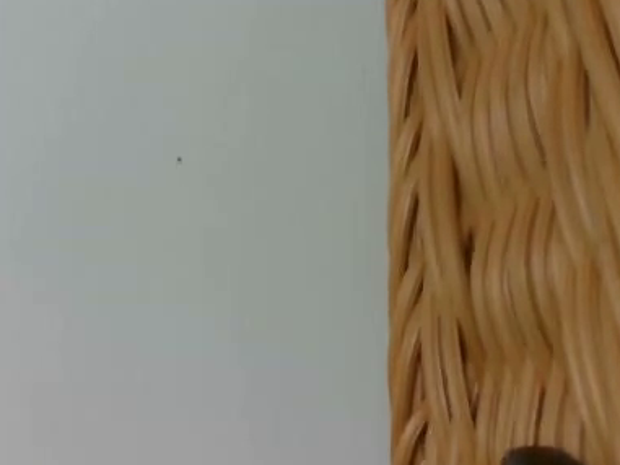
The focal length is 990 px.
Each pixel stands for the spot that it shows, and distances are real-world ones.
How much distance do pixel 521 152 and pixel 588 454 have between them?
3.8cm

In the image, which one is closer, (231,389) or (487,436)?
(487,436)

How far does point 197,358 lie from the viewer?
0.708 feet

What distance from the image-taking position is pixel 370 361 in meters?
0.23

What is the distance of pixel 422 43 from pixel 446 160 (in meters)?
0.02

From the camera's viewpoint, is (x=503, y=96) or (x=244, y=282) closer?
(x=503, y=96)

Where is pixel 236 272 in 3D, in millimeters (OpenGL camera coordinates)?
(-16, -9, -223)

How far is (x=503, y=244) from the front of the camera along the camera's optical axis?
4.98 inches

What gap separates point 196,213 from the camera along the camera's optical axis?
22.1 centimetres

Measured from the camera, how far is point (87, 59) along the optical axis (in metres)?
0.22

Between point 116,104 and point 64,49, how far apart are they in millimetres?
16

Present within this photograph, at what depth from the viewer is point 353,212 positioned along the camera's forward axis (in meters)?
0.24

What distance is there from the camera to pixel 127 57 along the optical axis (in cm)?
22.1

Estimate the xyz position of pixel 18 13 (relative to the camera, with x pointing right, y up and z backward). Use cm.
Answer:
(-6.3, 4.7, -21.4)

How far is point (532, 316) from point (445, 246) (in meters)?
0.02

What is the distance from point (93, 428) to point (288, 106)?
0.283 feet

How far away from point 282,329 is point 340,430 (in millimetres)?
26

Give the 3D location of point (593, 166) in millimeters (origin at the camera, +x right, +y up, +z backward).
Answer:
(33, 8, -118)

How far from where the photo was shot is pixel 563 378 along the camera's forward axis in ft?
0.39

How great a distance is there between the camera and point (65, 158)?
212mm

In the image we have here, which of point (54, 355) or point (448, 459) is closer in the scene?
point (448, 459)
